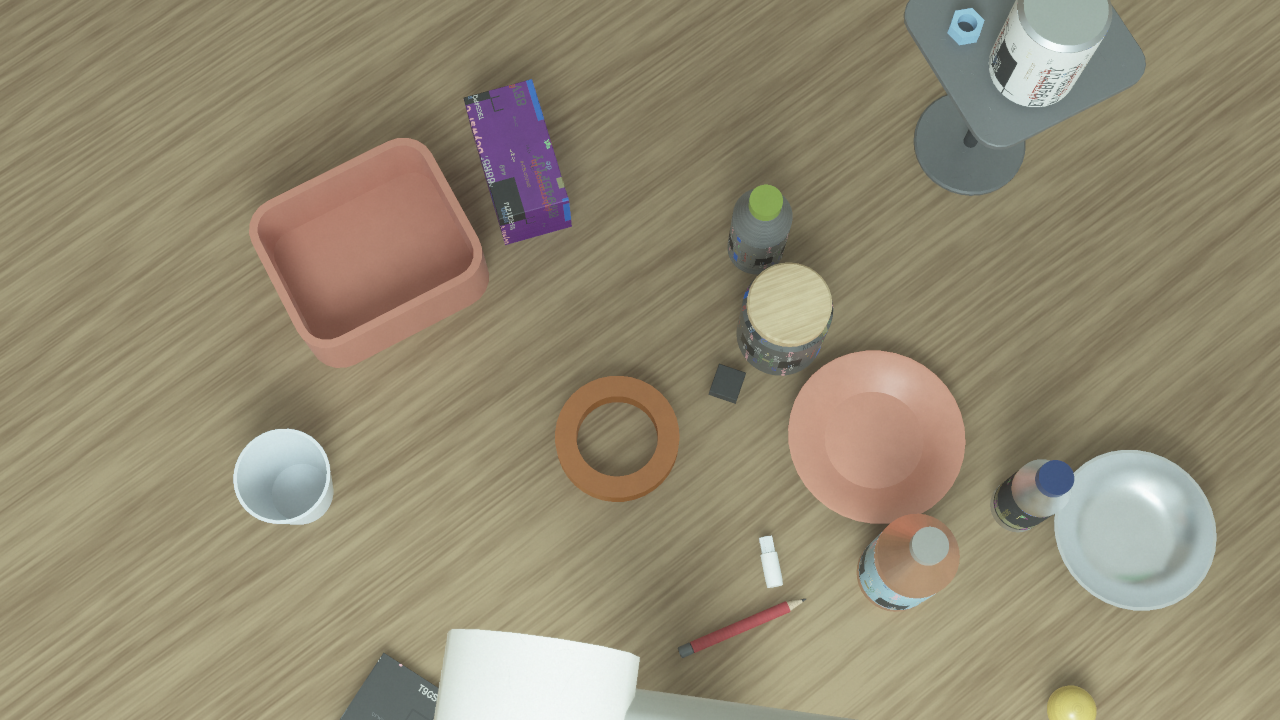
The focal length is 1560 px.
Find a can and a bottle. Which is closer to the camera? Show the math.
Can: pixel (1046, 48), depth ≈ 120.9 cm
Bottle: pixel (1032, 494), depth ≈ 134.0 cm
Depths: 120.9 < 134.0
Answer: can
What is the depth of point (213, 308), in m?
1.502
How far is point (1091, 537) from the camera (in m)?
1.445
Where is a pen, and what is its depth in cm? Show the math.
Position in the image: (738, 627)
Endpoints: (679, 653), (805, 599)
Size in the image = √((805 - 679)² + (653 - 599)²) = 137 px
True size ≈ 12.5 cm
Depth = focal length · true size / size in the image = 1560 · 12.5 / 137 = 142.3 cm
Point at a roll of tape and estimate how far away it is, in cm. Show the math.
Position in the image: (600, 397)
Endpoints: (617, 376), (617, 501)
Size in the image = 501 - 376 = 125 px
True size ≈ 11.7 cm
Depth = focal length · true size / size in the image = 1560 · 11.7 / 125 = 146.0 cm
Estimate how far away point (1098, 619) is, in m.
1.429
